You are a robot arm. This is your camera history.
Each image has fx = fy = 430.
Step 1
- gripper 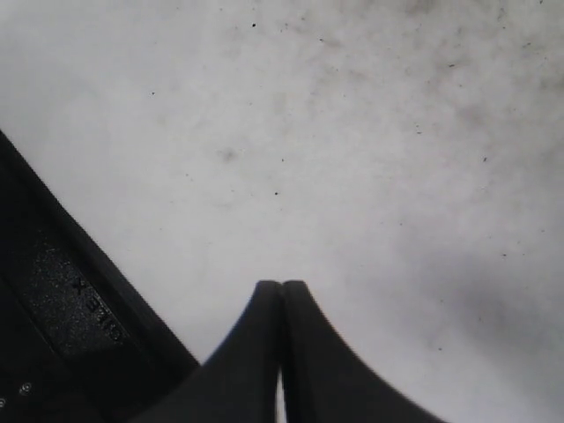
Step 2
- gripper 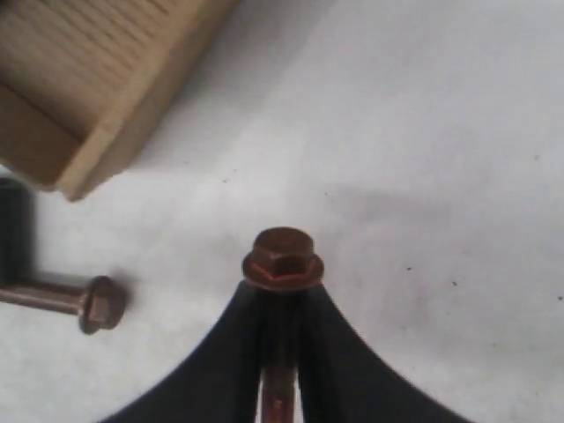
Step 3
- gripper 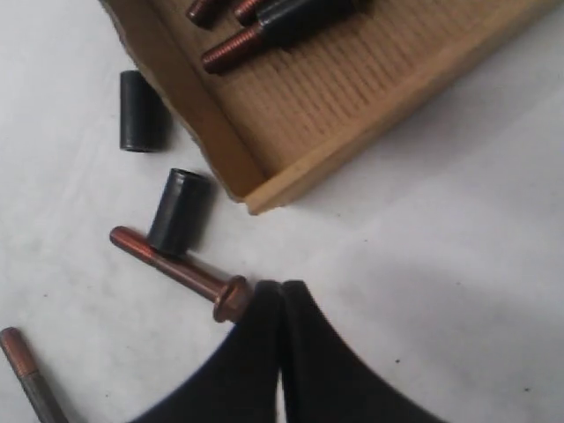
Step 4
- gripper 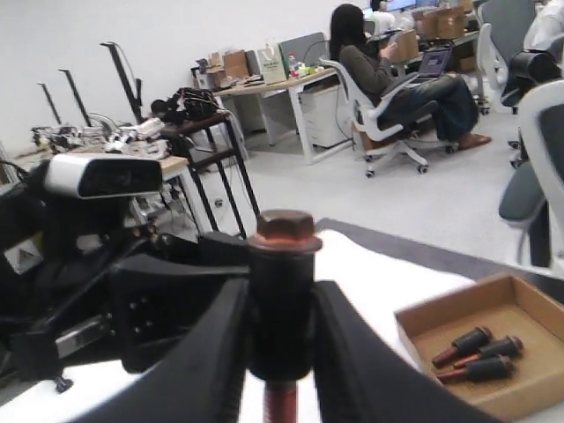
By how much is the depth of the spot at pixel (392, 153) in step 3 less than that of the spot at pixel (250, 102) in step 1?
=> 8.4 centimetres.
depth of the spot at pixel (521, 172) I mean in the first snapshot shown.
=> ~20.5 centimetres.
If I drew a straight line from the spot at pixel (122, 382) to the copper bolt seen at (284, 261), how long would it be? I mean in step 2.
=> ~11.1 centimetres.
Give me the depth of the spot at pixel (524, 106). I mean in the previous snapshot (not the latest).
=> ~15.3 centimetres.
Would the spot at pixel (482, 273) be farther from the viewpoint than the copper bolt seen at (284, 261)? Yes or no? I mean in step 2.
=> Yes.
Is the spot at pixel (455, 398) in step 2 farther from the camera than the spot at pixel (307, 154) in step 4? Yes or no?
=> No.
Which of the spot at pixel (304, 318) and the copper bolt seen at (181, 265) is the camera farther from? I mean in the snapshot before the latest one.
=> The copper bolt seen at (181, 265).
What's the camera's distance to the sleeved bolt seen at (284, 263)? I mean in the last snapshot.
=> ~10.7 centimetres.
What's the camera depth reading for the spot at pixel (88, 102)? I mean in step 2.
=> ~14.4 centimetres.
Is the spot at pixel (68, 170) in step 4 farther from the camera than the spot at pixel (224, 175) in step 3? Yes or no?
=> Yes.
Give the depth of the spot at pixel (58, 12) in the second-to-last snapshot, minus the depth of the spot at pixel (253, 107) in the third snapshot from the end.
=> 7.6 centimetres.
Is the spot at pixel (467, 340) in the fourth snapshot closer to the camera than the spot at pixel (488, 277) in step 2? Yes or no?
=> No.
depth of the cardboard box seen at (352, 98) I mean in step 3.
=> ~17.1 centimetres.
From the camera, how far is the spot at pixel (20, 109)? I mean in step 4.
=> ~379.0 centimetres.
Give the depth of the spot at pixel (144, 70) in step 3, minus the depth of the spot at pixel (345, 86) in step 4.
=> -301.4 centimetres.
